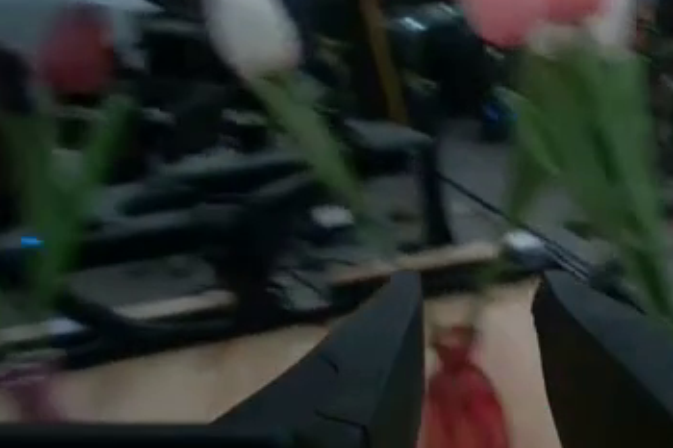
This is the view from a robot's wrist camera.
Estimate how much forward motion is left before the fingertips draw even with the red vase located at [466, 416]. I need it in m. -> 0.217 m
